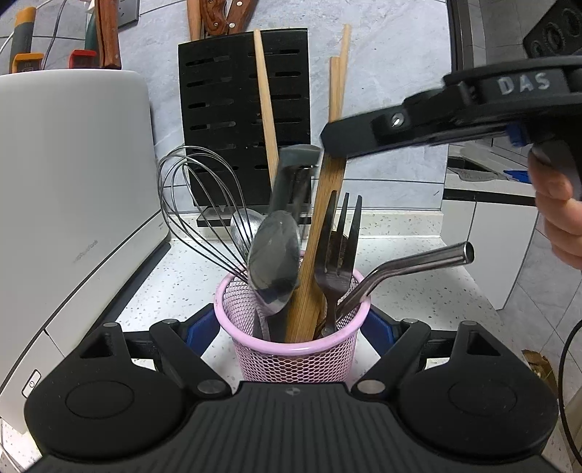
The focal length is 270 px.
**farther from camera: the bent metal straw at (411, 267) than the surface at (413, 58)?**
No

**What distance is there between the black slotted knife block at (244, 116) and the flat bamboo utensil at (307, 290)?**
In the real scene, the black slotted knife block at (244, 116) and the flat bamboo utensil at (307, 290) are separated by 8.9 inches, point to point.

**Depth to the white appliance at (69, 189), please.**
The range from the camera to the white appliance at (69, 189) is 6.6 inches.

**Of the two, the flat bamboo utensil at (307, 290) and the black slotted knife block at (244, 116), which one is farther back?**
Seen from the camera, of the flat bamboo utensil at (307, 290) and the black slotted knife block at (244, 116) the further one is the black slotted knife block.

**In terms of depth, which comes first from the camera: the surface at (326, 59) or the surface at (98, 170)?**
Between the surface at (326, 59) and the surface at (98, 170), the one more in the foreground is the surface at (98, 170).

